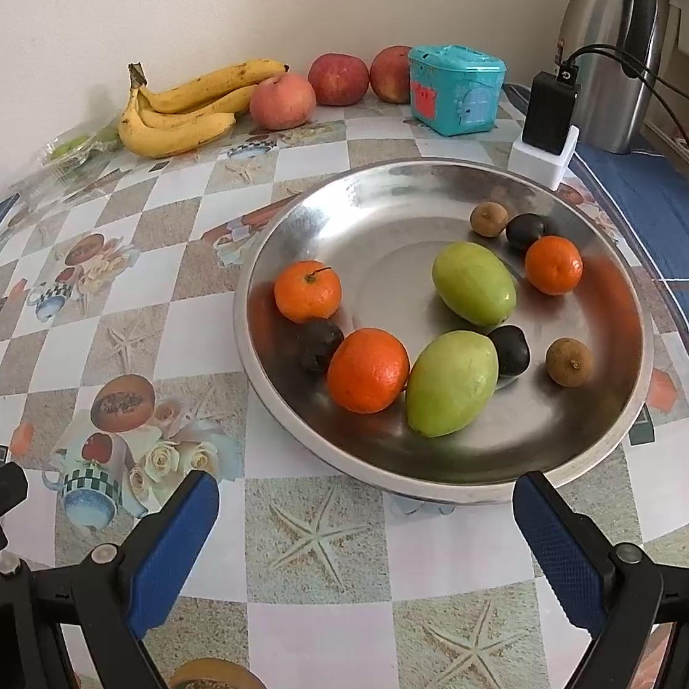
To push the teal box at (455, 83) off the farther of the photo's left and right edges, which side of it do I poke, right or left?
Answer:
Right.
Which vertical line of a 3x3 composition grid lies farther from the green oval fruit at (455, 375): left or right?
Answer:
Left.
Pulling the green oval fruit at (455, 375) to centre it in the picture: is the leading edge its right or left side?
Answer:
Left.
